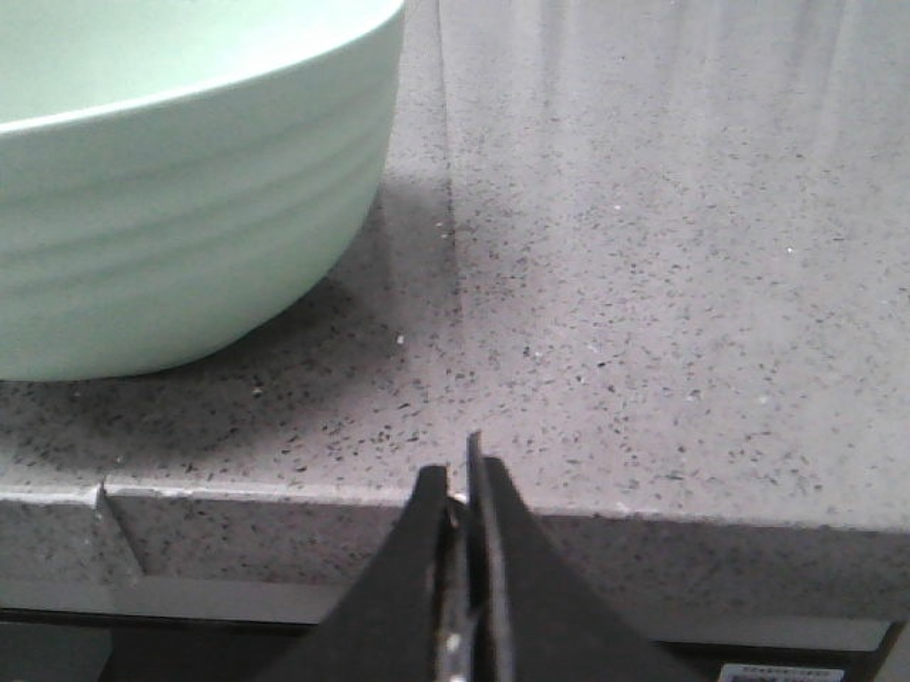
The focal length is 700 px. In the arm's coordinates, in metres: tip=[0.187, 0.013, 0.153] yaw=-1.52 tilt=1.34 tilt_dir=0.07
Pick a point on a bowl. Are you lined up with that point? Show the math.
Bowl: at (194, 145)
Spot straight below the gripper: (485, 673)
Error right in the image ~ -0.052 m
Error up in the image ~ 0.061 m
Image right, in the arm's axes = (cos(yaw), sin(yaw)) = (cos(-1.52), sin(-1.52)) = (0.051, -0.999)
Image up, in the arm's axes = (-sin(yaw), cos(yaw)) = (0.999, 0.051)
Move = error right * image right + error up * image up = -0.052 * (0.051, -0.999) + 0.061 * (0.999, 0.051) = (0.058, 0.055) m
Goal = tip + move = (0.187, 0.013) + (0.058, 0.055) = (0.245, 0.068) m
Distance to move = sqrt(0.058**2 + 0.055**2) = 0.080 m
Lined up (within 0.02 m)? 0.080 >= 0.02, so no
